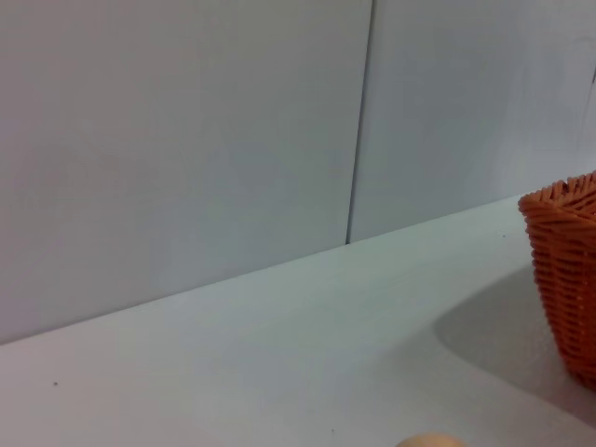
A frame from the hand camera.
How far from the camera would you say the spot at pixel (64, 102) is in cm? Roughly is fine. Answer in a sentence.
Answer:
The estimated depth of the spot at pixel (64, 102) from the camera is 40 cm.
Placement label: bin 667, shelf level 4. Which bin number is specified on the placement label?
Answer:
Bin 667
Is it the orange basket seen at (567, 270) or the spot at pixel (383, 193) that's closer to the camera? Answer in a sentence.
Answer:
Of the two, the orange basket seen at (567, 270) and the spot at pixel (383, 193), the one nearest the camera is the orange basket seen at (567, 270).
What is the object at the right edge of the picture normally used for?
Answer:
It is normally used for holding or storing items.
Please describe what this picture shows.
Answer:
The picture shows a white surface against pale wall panels, with part of a reddish-orange woven basket at the right edge and the top of a rounded tan object at the bottom edge.
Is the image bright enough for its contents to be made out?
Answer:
Yes, the lighting is sufficient to make out the contents.
